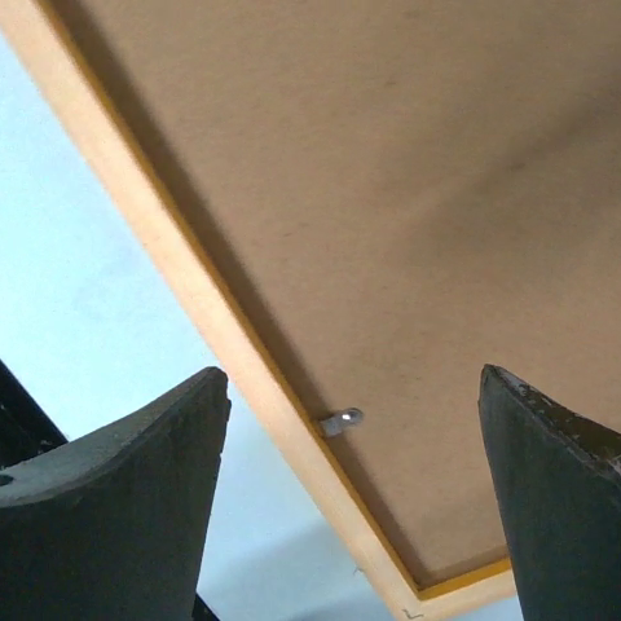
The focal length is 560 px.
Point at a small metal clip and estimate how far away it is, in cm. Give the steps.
Location: (347, 419)
Edge pixels: (323, 430), (361, 412)
Span in pixels = sqrt((361 - 323)^2 + (430 - 412)^2) = 42 px
Actual span ≈ 1.7 cm
Depth = focal length * actual span / span in pixels = 560 * 1.7 / 42 = 22.7 cm
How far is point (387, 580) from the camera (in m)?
0.244
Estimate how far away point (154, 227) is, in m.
0.189
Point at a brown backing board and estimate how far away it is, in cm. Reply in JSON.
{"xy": [560, 190], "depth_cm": 19.0}
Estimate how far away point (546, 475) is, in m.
0.095
